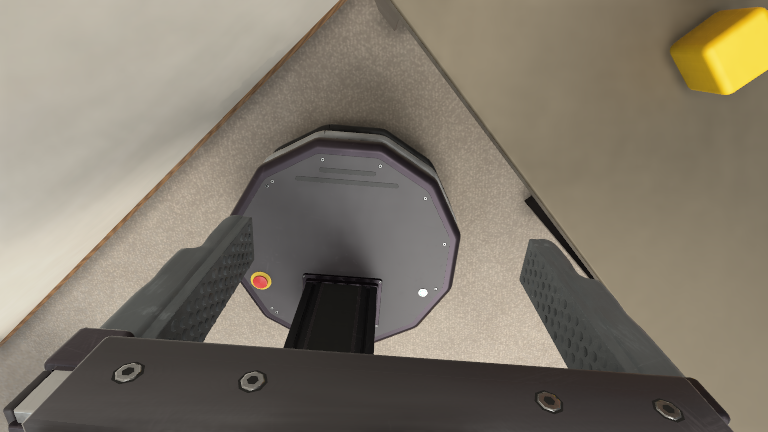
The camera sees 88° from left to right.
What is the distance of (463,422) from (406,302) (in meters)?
0.886

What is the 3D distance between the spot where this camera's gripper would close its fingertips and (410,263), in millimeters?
734

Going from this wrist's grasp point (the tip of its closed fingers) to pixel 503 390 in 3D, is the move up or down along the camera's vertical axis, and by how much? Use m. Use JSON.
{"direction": "down", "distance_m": 0.017}

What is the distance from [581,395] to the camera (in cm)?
7.0

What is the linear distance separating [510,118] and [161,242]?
1201 millimetres

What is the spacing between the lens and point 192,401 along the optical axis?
0.205 ft

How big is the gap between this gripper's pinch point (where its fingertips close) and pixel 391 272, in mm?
745

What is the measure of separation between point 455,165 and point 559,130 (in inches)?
33.21

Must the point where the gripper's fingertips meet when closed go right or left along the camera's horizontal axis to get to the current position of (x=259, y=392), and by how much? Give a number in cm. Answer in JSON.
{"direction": "left", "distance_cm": 2.3}

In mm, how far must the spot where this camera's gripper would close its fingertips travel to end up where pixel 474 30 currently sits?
130

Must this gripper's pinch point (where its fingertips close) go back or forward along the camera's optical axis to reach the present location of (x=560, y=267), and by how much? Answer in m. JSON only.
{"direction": "back", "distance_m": 0.024}

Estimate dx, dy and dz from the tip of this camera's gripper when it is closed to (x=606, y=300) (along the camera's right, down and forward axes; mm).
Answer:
(66, 12, -42)

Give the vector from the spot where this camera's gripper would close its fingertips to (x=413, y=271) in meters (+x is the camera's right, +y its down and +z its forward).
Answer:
(0.064, 0.112, 0.734)

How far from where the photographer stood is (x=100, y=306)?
126.9 centimetres

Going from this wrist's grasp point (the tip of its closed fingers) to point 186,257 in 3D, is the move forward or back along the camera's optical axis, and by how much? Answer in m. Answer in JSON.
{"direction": "back", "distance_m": 0.039}

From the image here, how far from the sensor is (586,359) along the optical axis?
112mm

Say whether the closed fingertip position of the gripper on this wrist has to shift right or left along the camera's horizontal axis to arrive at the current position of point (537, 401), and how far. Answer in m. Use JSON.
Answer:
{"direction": "right", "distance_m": 0.024}

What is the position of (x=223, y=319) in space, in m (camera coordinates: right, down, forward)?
(-0.518, 0.334, 1.283)

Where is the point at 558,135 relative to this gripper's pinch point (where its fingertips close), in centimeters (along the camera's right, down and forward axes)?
(10.0, -6.1, 6.9)

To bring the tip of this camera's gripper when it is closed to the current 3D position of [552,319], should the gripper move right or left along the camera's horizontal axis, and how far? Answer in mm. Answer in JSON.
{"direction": "right", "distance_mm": 55}
